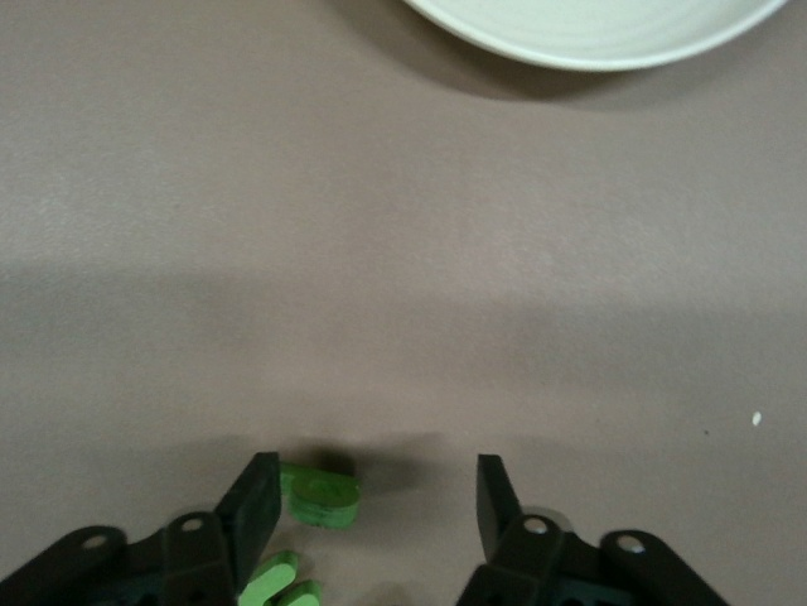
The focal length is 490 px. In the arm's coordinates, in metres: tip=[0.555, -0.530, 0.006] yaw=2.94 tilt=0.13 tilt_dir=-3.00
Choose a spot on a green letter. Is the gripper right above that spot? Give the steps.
Green letter: at (318, 494)
Going straight down, the gripper lands at: (374, 477)
Error right in the image ≈ -0.019 m
Error up in the image ≈ 0.002 m
Image right, in the arm's axes = (cos(yaw), sin(yaw)) = (cos(2.94), sin(2.94)) = (-0.980, 0.200)
Image up, in the arm's axes = (-sin(yaw), cos(yaw)) = (-0.200, -0.980)
Move = error right · image right + error up · image up = -0.019 · (-0.980, 0.200) + 0.002 · (-0.200, -0.980) = (0.018, -0.006) m
Goal = tip + move = (0.555, -0.530) + (0.018, -0.006) = (0.573, -0.536) m
Distance to move = √(0.018² + (-0.006)²) = 0.019 m
Lined up (within 0.02 m)? 0.019 < 0.02, so yes
